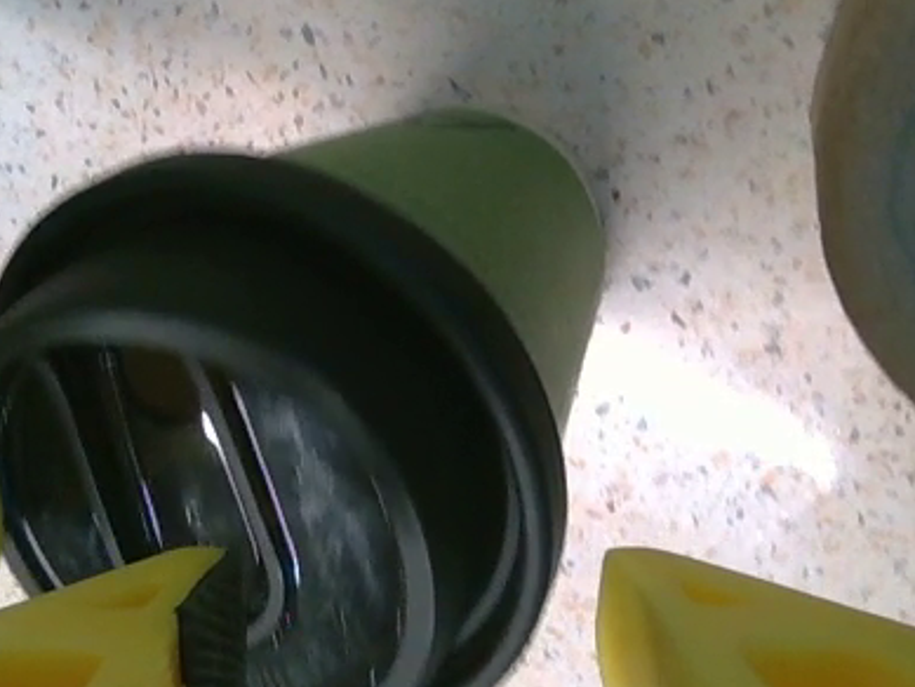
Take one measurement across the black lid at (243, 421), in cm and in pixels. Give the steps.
Physical size ≈ 8.3 cm
Edges: (15, 257), (530, 628)
Apparent size = √((530 − 15)² + (628 − 257)²) = 635 px
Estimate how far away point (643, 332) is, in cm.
21.3
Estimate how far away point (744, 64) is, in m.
0.186
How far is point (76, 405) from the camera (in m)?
0.115
